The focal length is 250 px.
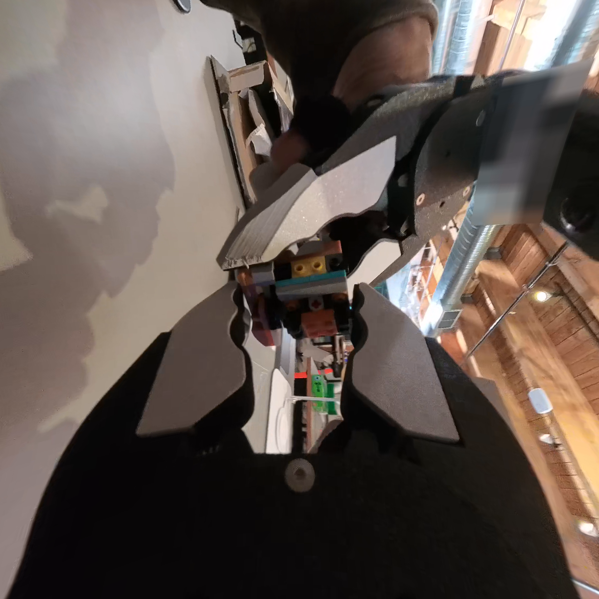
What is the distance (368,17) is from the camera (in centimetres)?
13.3

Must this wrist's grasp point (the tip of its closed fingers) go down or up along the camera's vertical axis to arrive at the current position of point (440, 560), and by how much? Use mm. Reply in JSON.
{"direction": "down", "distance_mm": 50}

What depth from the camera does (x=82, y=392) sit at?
0.525ft

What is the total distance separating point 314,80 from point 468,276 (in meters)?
4.194

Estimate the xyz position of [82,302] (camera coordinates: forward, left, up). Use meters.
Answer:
(0.165, 0.142, -0.002)

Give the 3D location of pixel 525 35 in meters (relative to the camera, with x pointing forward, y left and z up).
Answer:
(2.630, -2.369, 2.764)

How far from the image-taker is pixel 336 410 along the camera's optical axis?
2.084 m

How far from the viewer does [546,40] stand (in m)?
1.793

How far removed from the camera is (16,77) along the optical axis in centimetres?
14.1

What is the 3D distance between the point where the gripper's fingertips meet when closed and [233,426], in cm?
8.7

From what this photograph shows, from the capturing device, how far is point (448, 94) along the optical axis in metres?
0.108

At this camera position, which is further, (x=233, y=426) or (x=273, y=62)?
(x=273, y=62)

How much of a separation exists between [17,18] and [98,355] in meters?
0.202

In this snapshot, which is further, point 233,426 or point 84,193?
point 84,193

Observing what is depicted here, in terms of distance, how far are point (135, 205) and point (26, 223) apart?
8.6cm

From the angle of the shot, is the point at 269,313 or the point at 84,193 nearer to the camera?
the point at 269,313

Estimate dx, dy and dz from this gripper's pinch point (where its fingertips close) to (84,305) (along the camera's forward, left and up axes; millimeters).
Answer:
(21, 142, -12)

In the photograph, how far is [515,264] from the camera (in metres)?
3.565

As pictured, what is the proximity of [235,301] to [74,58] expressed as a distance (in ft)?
0.729

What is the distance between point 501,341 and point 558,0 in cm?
388.0

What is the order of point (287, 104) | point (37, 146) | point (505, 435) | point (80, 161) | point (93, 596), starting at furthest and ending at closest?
point (287, 104) > point (80, 161) > point (37, 146) > point (505, 435) > point (93, 596)

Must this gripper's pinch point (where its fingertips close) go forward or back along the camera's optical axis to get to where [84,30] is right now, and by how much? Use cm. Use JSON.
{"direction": "forward", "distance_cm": 4.0}

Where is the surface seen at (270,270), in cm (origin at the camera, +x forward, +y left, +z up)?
(11.0, 1.3, 1.3)

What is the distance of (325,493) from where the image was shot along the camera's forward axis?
0.048 meters

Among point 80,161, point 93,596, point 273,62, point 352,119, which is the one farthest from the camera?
point 273,62

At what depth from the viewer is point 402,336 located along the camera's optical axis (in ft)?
0.300

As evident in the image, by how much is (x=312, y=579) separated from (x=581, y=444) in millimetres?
4022
